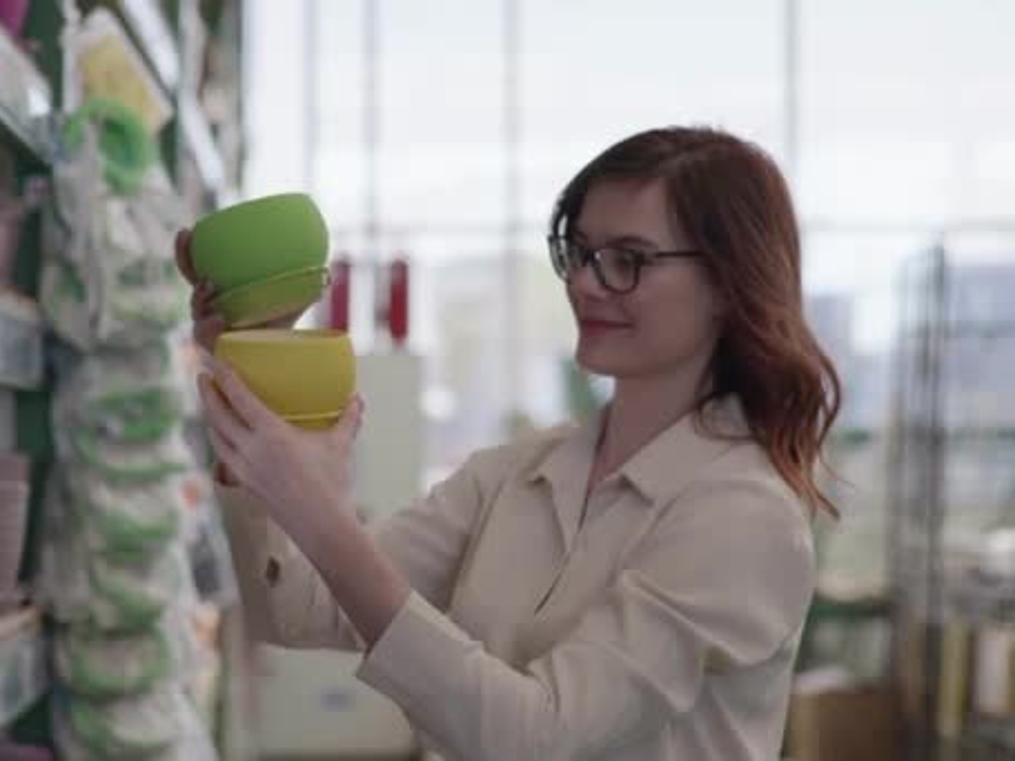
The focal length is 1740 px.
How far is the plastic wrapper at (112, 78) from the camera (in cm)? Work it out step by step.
Opposite edges: (83, 18), (156, 134)
Actual span ~ 21.3 cm
Span in the image = sqrt((156 - 83)**2 + (134 - 18)**2) = 137 px
Depth = focal length * actual span / span in the image = 1740 * 21.3 / 137 = 270.5 cm
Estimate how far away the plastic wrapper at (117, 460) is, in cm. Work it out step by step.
Opposite edges: (56, 457), (194, 458)
Actual span ~ 19.8 cm
Span in the image = sqrt((194 - 56)**2 + (458 - 457)**2) = 138 px
Depth = focal length * actual span / span in the image = 1740 * 19.8 / 138 = 249.7 cm
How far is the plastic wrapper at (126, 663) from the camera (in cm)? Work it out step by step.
Opposite edges: (54, 661), (184, 657)
Actual span ~ 18.6 cm
Span in the image = sqrt((184 - 54)**2 + (661 - 657)**2) = 130 px
Depth = focal length * actual span / span in the image = 1740 * 18.6 / 130 = 249.0 cm
